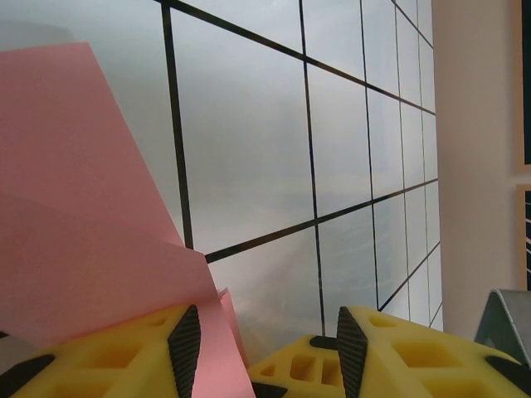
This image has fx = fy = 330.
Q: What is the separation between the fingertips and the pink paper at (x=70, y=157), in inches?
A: 3
